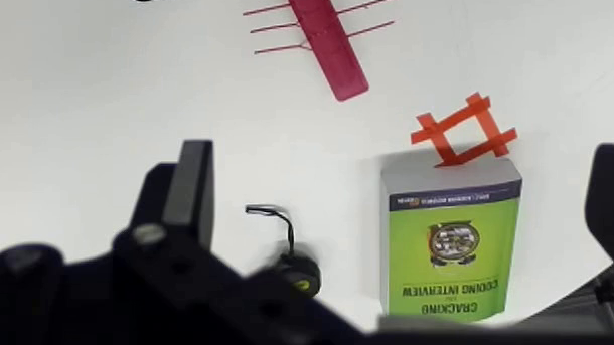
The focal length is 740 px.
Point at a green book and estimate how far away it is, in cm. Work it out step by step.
Position in the image: (450, 213)
Endpoints: (382, 240), (513, 239)
Span in pixels = √((513 - 382)² + (240 - 239)²) = 131 px
Real span ≈ 17.2 cm
Depth = focal length × real span / span in pixels = 740 × 17.2 / 131 = 97.2 cm
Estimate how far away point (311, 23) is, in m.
0.816
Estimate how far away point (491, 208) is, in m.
0.910
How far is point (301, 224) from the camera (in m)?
0.994
